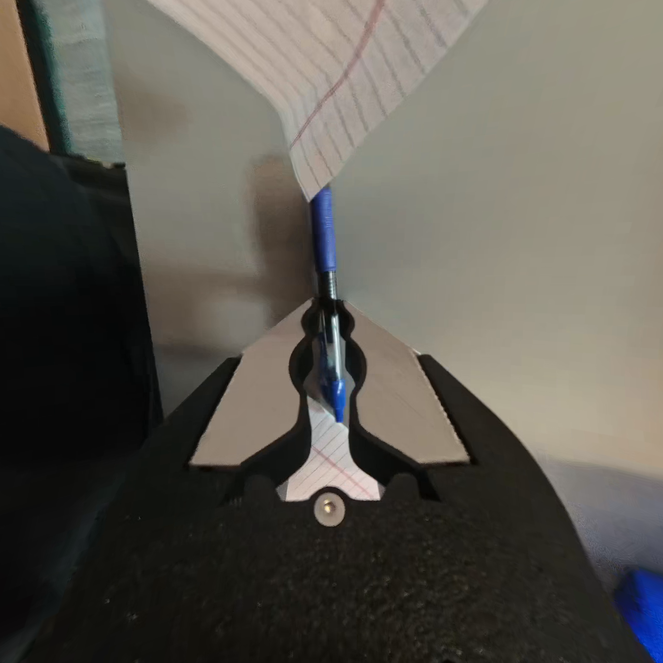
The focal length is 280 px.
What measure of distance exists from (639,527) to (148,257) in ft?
1.06

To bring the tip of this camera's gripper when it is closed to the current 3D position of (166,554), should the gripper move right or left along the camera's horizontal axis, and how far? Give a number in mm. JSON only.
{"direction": "left", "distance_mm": 27}

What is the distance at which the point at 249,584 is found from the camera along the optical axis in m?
0.04

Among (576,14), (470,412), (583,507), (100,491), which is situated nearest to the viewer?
(470,412)

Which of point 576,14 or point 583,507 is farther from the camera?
point 583,507

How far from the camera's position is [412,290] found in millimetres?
146

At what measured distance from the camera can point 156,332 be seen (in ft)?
0.63

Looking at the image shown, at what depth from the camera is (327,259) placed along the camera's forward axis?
0.14 m

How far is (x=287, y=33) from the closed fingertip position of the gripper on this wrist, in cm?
10.4

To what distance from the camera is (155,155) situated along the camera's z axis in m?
0.16

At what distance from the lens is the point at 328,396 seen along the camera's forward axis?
159 mm

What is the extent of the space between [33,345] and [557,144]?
0.27 meters

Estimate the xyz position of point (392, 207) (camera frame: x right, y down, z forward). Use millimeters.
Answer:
(30, -61, 138)

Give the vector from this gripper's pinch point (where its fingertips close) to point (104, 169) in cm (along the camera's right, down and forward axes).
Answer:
(-16.2, -10.2, 4.6)

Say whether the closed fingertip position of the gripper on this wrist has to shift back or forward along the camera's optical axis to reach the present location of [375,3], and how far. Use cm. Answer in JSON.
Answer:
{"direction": "back", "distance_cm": 7.4}

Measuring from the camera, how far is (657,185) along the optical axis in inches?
4.45

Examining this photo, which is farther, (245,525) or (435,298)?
(435,298)

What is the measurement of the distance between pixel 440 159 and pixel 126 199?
20.3 cm

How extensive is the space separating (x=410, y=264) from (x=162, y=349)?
0.567 ft

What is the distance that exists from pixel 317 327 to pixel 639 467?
18.1cm

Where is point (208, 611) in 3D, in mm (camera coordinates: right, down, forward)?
(-18, 40, 40)

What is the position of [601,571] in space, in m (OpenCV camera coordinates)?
(0.158, 0.140, 0.163)

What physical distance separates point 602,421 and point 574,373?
30 mm

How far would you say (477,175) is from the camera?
126 mm

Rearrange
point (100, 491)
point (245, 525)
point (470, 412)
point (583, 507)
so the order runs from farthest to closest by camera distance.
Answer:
point (100, 491) → point (583, 507) → point (470, 412) → point (245, 525)

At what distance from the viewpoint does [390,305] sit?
15.1 cm
